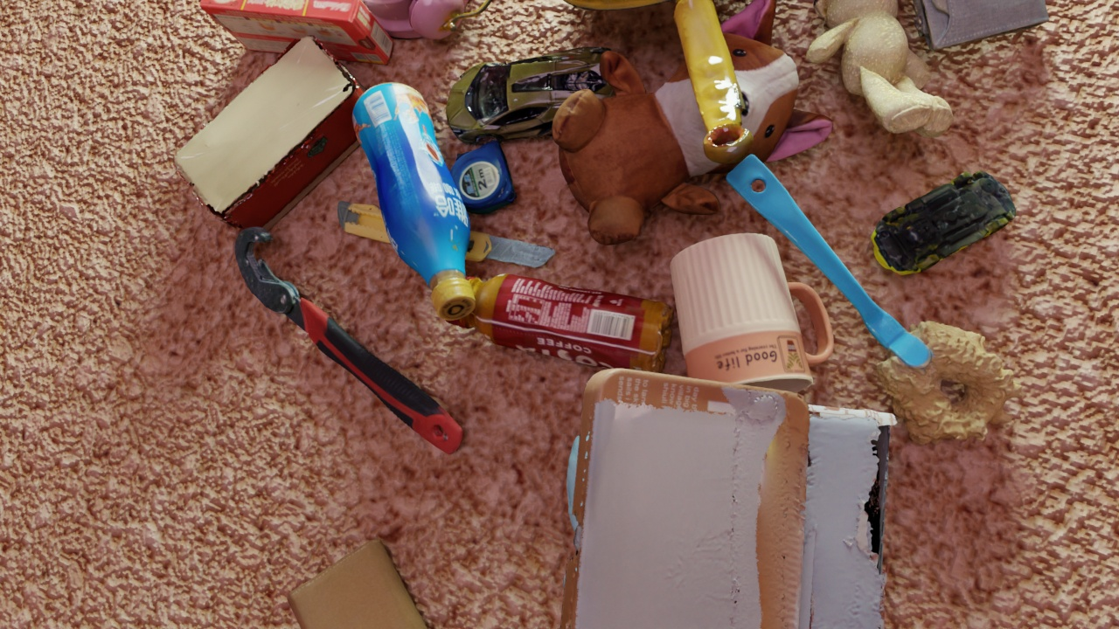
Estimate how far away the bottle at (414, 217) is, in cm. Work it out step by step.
Edge pixels: (381, 83), (460, 320)
Actual size parallel to the image plane ≈ 19.8 cm
Apparent size = √((460 - 381)² + (320 - 83)²) = 250 px
Focal length ≈ 800 px
Depth = focal length · actual size / apparent size = 800 · 19.8 / 250 = 63.4 cm
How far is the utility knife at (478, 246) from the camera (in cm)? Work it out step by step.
Edge pixels: (337, 213), (544, 264)
Actual size parallel to the image plane ≈ 18.0 cm
Apparent size = √((544 - 337)² + (264 - 213)²) = 213 px
Depth = focal length · actual size / apparent size = 800 · 18.0 / 213 = 67.6 cm
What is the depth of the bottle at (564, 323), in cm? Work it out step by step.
Edge pixels: (474, 308), (669, 344)
Actual size parallel to the image plane ≈ 15.2 cm
Apparent size = √((669 - 474)² + (344 - 308)²) = 198 px
Depth = focal length · actual size / apparent size = 800 · 15.2 / 198 = 61.4 cm
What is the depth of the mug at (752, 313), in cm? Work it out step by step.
Edge pixels: (676, 314), (828, 314)
Actual size parallel to the image plane ≈ 10.8 cm
Apparent size = 828 - 676 = 152 px
Depth = focal length · actual size / apparent size = 800 · 10.8 / 152 = 56.8 cm
